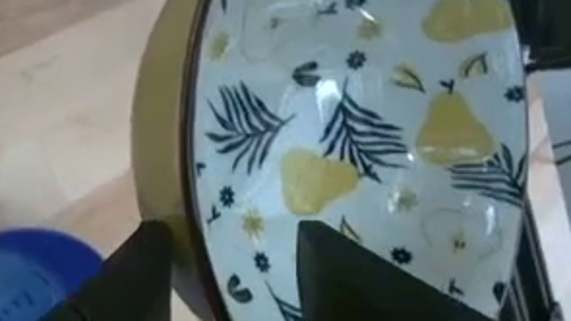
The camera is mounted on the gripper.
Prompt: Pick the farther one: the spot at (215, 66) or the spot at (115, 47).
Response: The spot at (115, 47).

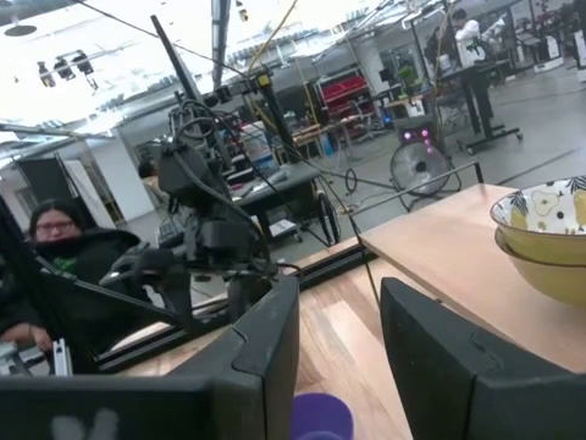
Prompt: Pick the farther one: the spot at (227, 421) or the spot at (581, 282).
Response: The spot at (581, 282).

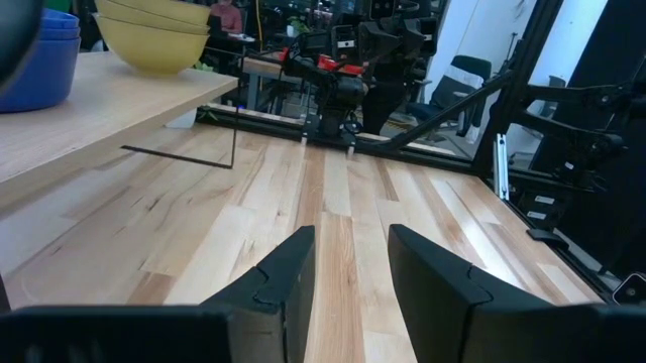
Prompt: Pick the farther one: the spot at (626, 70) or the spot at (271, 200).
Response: The spot at (626, 70).

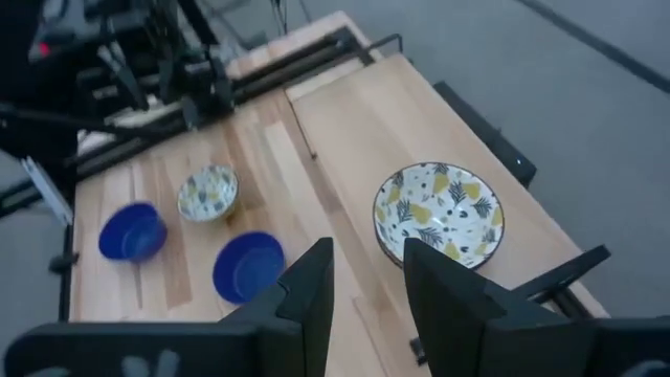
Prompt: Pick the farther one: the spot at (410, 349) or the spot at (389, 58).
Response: The spot at (389, 58).

